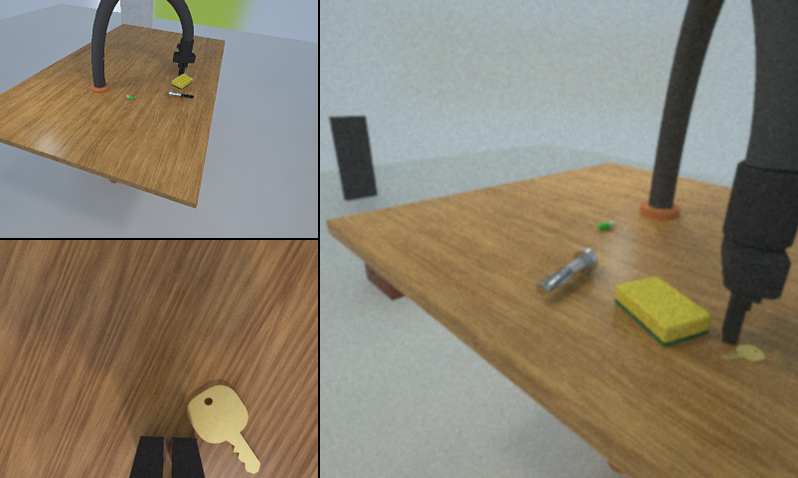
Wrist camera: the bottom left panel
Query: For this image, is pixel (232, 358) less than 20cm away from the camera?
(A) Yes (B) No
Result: (A) Yes
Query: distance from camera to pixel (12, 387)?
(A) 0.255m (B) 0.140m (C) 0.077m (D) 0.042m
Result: (B) 0.140m
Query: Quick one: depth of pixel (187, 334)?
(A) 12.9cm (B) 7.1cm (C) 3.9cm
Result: (A) 12.9cm
